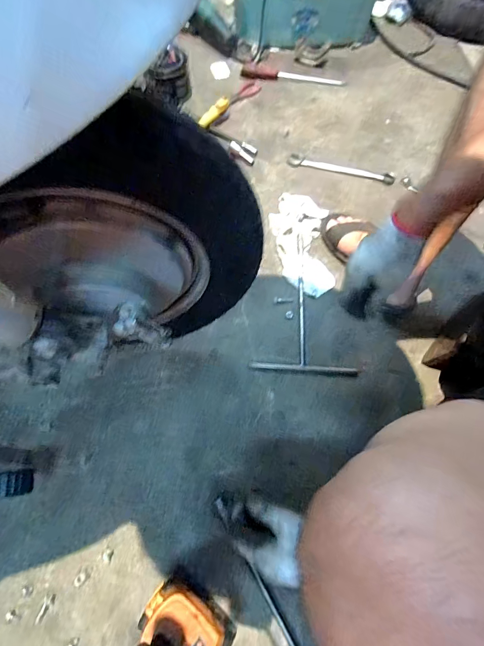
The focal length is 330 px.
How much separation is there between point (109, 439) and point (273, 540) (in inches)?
12.50

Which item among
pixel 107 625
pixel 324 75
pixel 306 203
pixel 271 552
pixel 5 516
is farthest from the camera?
pixel 324 75

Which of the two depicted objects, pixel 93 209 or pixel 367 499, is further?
pixel 93 209

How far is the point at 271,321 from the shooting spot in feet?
2.082

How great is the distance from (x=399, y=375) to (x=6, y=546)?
667mm

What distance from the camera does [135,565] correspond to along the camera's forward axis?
0.464 meters

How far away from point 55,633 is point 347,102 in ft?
4.202

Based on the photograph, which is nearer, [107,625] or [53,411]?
[107,625]

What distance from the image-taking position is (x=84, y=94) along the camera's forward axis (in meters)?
0.126

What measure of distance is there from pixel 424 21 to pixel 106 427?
1.592 m

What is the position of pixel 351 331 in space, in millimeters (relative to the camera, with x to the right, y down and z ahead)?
(208, 17, 623)

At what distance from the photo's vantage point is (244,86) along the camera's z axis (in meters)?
0.979

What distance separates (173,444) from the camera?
0.540 m

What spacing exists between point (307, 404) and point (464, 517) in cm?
43.4

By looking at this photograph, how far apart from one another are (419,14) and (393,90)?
1.419 ft

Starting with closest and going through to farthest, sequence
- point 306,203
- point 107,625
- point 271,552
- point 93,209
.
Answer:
point 93,209 → point 271,552 → point 107,625 → point 306,203

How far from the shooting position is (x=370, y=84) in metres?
0.974

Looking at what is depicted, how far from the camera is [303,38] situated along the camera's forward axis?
1017 mm

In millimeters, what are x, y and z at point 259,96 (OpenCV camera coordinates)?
(52, -657, 953)

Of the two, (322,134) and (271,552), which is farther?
(322,134)

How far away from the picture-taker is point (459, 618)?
0.118 m

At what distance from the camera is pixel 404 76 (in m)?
0.991

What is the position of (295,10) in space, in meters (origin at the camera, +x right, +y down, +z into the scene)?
(0.155, -0.906, 0.952)
